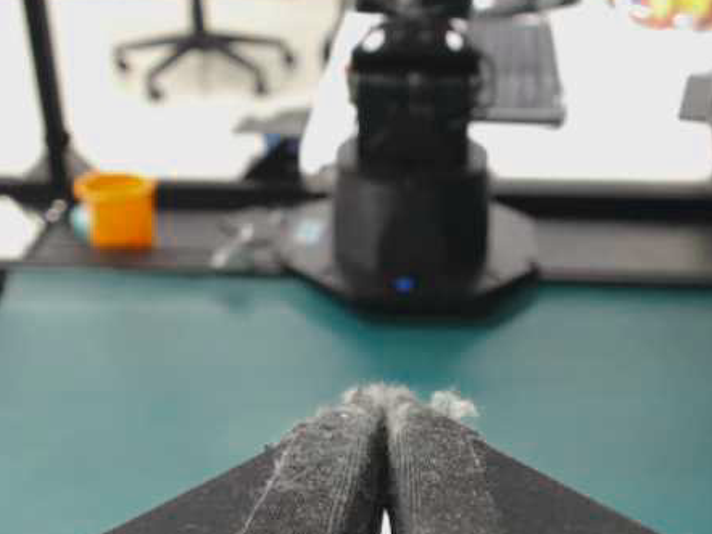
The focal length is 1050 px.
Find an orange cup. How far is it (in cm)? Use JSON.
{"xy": [121, 200], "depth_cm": 84.3}
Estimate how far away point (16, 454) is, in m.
0.632
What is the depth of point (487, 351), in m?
0.753
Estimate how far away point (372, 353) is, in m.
0.745
